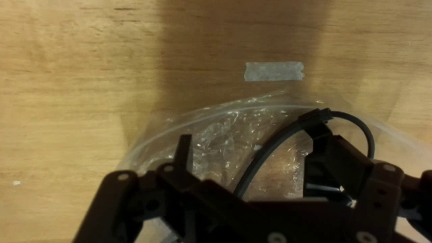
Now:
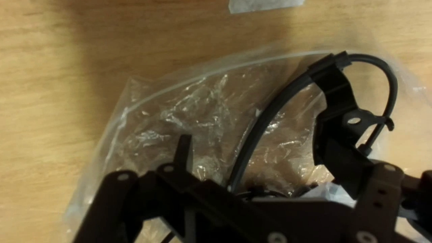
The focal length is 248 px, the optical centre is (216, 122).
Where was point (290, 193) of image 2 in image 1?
hidden
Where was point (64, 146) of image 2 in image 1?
[106, 161]
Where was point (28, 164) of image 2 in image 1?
[77, 170]
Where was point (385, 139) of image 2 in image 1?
hidden
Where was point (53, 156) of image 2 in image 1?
[96, 167]
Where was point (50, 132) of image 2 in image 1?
[98, 149]
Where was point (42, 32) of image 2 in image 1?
[109, 81]
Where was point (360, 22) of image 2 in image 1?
[348, 96]
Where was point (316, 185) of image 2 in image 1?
hidden
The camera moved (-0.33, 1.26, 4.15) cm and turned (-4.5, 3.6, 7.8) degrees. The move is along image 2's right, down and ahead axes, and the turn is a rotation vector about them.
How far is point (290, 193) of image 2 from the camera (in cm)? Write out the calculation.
Match in image 1: hidden, so can't triangulate
Depth by eye ≈ 21.3 cm
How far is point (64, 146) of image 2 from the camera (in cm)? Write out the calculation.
Match in image 1: (106, 161)
Lens distortion: small
Corrected for the turn = (106, 161) rotated by (4.5, -3.6, -7.8) degrees = (93, 158)
Parallax in x = 93 − 64 = 29 px
Pixels from centre = 93 − 216 = -123 px
Depth = (focal length × move right − pixels from centre × move ahead) / parallax = (248 × (-0.33) − (-123) × 4.15) / 29 = (-81.84 − (-510.45)) / 29 = 428.61 / 29 = 14.8 cm
